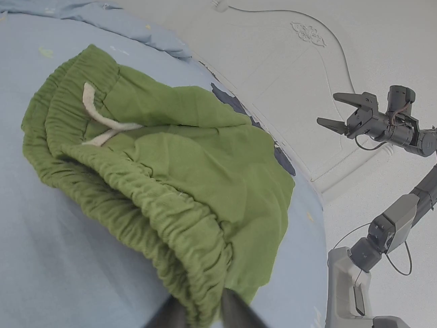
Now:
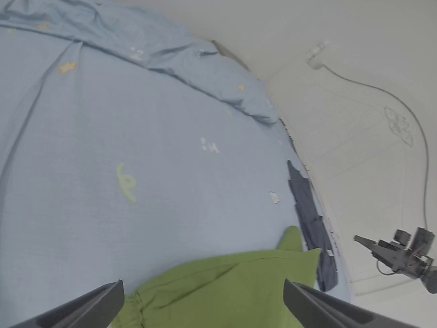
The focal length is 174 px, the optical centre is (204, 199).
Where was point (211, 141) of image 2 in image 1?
[120, 50]
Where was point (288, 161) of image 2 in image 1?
[212, 84]
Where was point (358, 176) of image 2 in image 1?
[283, 86]
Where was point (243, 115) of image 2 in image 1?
[156, 50]
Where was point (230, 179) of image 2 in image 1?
[142, 68]
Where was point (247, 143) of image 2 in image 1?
[160, 60]
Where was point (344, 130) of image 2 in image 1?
[259, 52]
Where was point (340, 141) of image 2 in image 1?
[258, 63]
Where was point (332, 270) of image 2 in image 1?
[282, 157]
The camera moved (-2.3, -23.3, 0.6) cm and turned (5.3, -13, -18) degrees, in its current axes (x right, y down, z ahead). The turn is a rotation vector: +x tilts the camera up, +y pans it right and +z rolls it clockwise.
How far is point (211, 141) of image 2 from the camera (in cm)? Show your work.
In image 1: (120, 50)
Lens distortion: too large to triangulate
Depth ≈ 36.4 cm
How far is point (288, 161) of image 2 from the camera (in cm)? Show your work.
In image 1: (212, 84)
Lens distortion: too large to triangulate
Depth ≈ 68.7 cm
